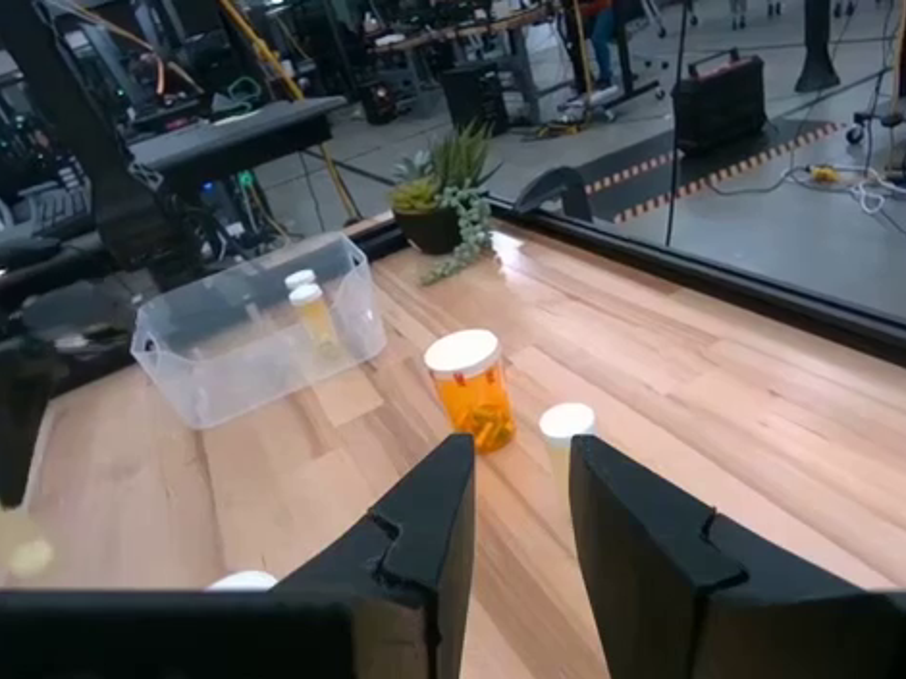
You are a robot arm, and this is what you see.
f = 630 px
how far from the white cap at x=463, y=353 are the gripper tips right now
26.8 cm
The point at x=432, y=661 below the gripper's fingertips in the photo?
yes
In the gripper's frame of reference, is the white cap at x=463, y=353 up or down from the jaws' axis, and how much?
down 7.7 cm
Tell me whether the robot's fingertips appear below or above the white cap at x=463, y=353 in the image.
below
